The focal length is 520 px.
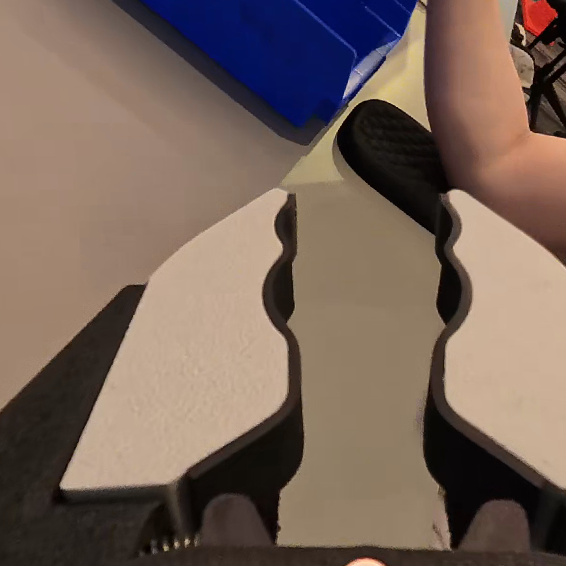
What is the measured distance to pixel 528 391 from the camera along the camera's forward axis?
0.236 feet

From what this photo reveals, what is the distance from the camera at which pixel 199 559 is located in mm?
57

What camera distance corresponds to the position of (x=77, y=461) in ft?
0.24

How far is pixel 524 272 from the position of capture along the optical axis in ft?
0.30

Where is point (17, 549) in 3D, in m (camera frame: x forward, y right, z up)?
(0.065, -0.027, -0.027)

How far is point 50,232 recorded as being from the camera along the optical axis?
32.4 cm

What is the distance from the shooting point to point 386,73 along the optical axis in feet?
1.97

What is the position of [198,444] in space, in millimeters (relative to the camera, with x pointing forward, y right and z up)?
(72, -9, -20)

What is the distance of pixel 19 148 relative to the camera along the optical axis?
0.34 m

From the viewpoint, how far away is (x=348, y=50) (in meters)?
0.39

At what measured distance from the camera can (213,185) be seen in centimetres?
39.3
